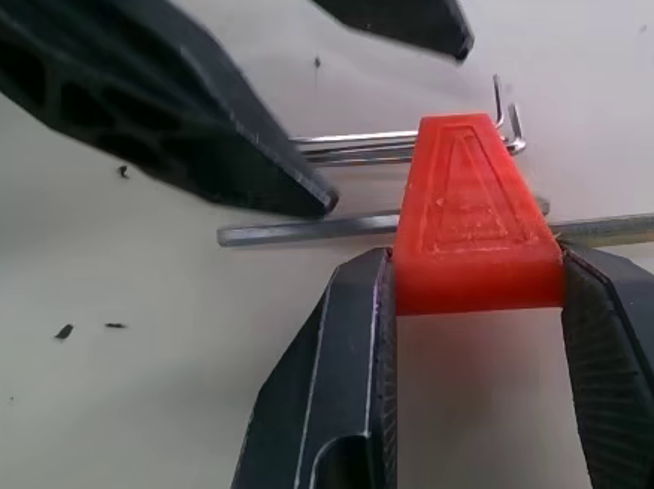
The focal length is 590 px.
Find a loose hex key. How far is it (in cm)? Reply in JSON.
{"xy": [648, 224], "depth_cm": 12.6}
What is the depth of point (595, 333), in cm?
7.6
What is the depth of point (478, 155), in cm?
11.7
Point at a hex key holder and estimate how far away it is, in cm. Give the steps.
Location: (469, 227)
Endpoints: (401, 217), (539, 208)
Apparent size = sqrt((539 - 401)^2 + (217 - 208)^2) = 138 px
Physical size: about 2.4 cm
Distance from the camera = focal length * physical size / apparent size = 590 * 2.4 / 138 = 10.3 cm
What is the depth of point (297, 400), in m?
0.06
